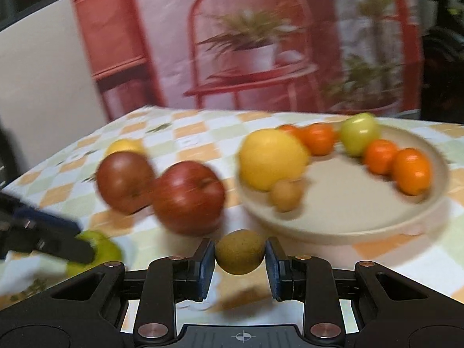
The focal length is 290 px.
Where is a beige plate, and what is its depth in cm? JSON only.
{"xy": [332, 235], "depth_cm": 18.0}
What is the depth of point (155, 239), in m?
0.250
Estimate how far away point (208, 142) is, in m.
0.421
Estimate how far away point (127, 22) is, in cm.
77.5
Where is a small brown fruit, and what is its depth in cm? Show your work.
Location: (240, 252)
Edges: (240, 229), (240, 275)
Span in pixels = 275 - 229 = 46 px
Physical span ~ 2.2 cm
Distance from the camera = focal length * physical span / span in pixels = 290 * 2.2 / 46 = 13.9 cm
